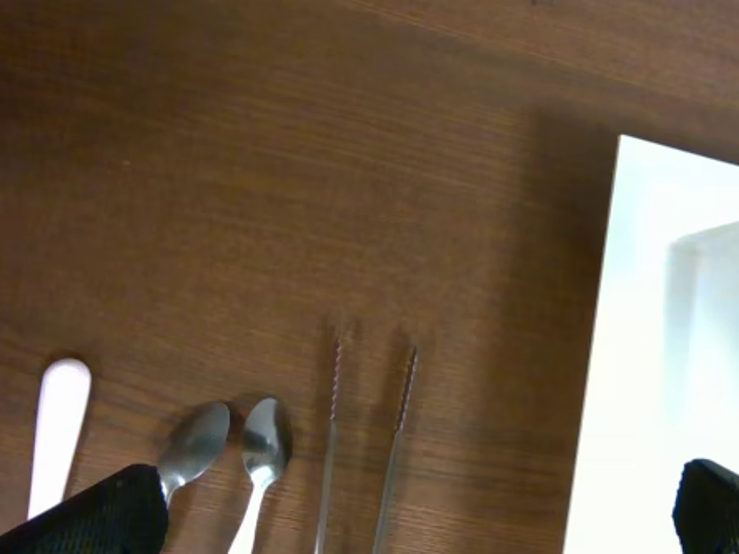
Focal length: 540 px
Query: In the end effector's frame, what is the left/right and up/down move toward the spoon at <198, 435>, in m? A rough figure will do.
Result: 0.11 to the left, then 0.11 down
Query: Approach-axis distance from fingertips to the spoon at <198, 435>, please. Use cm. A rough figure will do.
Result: 14
